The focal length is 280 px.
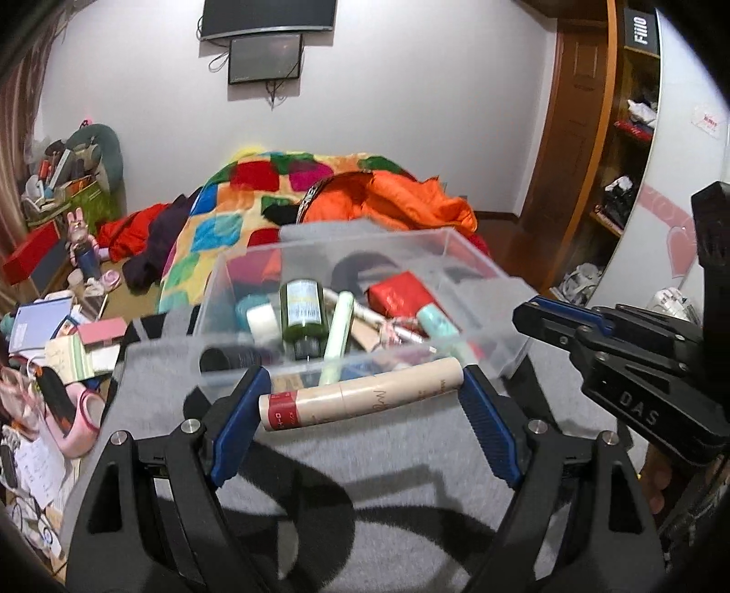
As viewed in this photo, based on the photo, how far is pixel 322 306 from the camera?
0.246m

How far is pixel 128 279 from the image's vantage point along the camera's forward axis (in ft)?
2.105

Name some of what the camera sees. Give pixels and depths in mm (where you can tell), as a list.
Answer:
- pale green tube (338, 338): 233 mm
- grey blanket (365, 461): 170 mm
- green bottle (301, 310): 231 mm
- red band (284, 411)
- red packet (399, 297): 282 mm
- wooden door (570, 137): 1433 mm

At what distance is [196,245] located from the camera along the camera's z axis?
56.0 centimetres

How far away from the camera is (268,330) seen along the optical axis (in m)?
0.229

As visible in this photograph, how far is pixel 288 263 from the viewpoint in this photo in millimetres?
279

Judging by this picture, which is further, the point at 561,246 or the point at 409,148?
the point at 409,148

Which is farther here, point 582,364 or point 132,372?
point 132,372

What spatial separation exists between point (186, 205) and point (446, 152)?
170.4 cm

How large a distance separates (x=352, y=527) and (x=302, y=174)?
33.75 inches

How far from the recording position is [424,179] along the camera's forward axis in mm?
1881

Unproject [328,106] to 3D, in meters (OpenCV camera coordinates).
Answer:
(-0.219, -1.112, 1.374)

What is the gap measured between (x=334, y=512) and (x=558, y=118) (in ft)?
8.373

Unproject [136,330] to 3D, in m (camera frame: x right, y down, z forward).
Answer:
(-0.261, 0.041, 0.238)

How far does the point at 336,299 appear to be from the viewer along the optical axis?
0.265 metres

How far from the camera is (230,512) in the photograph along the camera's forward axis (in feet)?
0.410

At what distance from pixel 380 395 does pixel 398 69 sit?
6.125 feet

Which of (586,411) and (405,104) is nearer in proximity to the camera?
(586,411)
